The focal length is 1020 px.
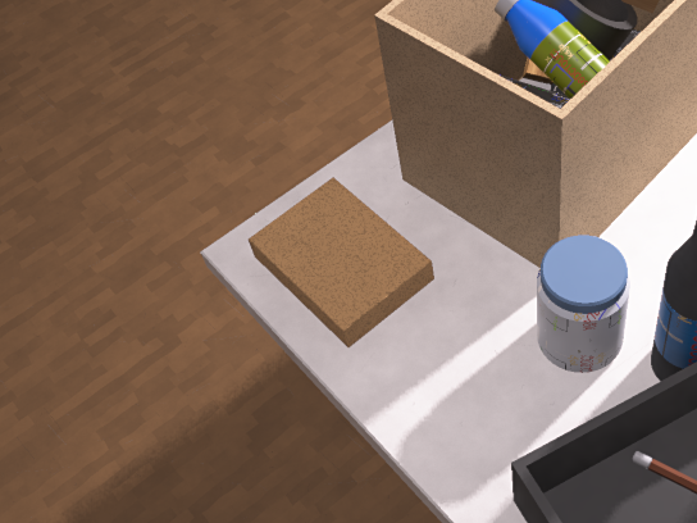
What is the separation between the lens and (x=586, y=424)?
780 millimetres

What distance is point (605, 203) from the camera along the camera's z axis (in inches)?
36.78

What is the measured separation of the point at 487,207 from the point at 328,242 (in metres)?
0.154

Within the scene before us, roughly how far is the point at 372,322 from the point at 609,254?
23.2 centimetres

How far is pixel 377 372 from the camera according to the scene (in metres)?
0.922

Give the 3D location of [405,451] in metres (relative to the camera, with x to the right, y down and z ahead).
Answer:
(0.049, 0.163, 0.873)

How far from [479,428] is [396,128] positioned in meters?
0.299

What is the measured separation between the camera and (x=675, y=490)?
2.666 feet

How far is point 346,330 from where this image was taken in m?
0.919

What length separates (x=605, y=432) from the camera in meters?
0.794

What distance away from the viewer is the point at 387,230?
0.974m

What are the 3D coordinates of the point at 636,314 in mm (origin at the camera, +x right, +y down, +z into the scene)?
(261, 48, 914)

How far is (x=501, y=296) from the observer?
3.109 feet

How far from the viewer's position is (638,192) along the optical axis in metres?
0.987

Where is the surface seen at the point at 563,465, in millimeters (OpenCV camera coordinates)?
(170, 163, 804)
